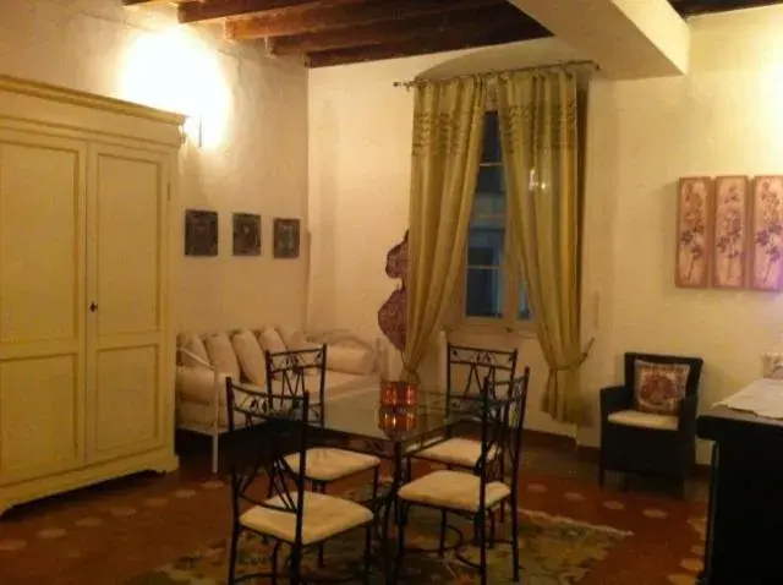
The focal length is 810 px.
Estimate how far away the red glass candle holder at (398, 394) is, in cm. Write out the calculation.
Edges: (379, 392), (417, 393)
Actual size ≈ 17.5 cm
Apparent size = √((417 − 379)² + (393 − 392)²) = 38 px
Depth = focal length × actual size / apparent size = 810 × 17.5 / 38 = 373.0 cm
